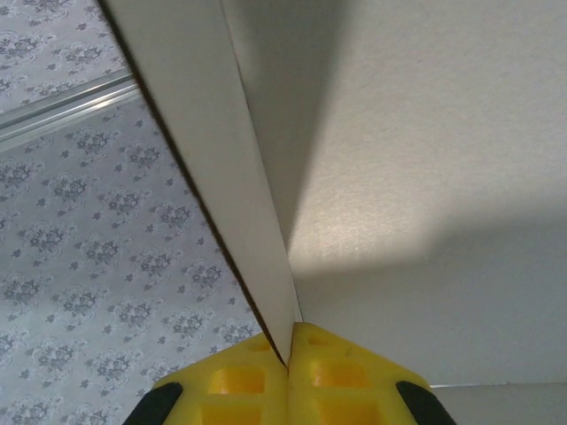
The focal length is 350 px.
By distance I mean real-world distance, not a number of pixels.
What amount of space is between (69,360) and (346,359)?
614 millimetres

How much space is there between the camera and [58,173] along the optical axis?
565 mm

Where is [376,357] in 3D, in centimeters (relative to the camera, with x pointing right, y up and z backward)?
(1.9, -3.0, -7.2)

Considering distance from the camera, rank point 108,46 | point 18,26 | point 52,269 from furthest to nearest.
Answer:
point 52,269 → point 108,46 → point 18,26

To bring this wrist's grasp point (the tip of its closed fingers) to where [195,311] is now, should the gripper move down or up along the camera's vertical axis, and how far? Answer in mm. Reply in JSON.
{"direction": "down", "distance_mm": 130}

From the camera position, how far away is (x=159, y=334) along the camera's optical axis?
56.6 centimetres

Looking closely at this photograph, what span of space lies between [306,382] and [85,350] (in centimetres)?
60.2

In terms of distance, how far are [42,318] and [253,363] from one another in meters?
0.609

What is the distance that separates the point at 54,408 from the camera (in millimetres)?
523

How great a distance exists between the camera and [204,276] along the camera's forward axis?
0.591m

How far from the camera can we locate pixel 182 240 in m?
0.592

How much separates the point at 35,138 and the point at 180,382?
0.652 meters

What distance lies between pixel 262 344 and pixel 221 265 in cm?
53.3

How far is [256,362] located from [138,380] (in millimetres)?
581

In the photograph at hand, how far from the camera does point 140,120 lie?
23.69 inches

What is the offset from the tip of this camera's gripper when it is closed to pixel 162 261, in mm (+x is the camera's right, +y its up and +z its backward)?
(-207, -47, -488)

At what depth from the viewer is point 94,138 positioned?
58.3 cm

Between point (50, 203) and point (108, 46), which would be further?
point (50, 203)

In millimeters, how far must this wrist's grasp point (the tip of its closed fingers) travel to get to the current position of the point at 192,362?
544

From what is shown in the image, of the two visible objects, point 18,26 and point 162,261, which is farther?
point 162,261

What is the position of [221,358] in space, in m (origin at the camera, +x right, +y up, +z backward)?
(-0.014, -0.031, -0.073)

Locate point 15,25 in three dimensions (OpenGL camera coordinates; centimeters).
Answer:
(-31.4, 21.9, -40.1)

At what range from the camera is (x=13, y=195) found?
0.548 meters

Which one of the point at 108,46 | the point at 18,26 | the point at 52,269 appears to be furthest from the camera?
the point at 52,269

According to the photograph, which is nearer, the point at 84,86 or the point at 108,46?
the point at 108,46

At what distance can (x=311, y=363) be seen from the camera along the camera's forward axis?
7.1cm

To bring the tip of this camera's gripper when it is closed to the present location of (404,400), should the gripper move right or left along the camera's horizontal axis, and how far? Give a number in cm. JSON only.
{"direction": "right", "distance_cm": 1.9}
